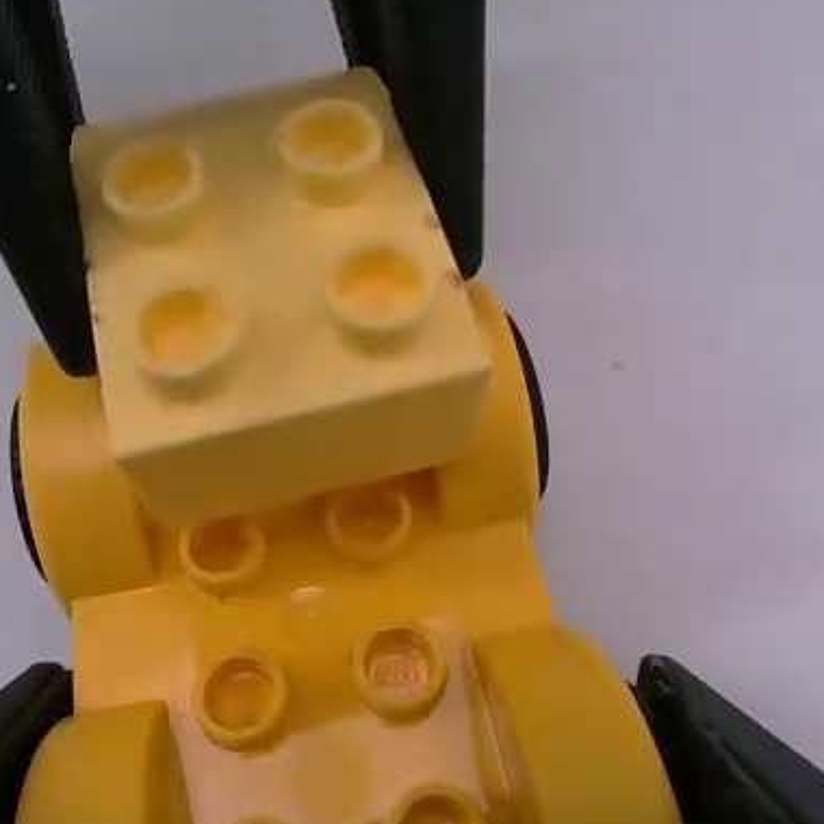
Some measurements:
What's the minimum gripper opening that fits around the pale block @ (278,280)? Round it. Reply in plain English. -> I'd put it at 0.03 metres.
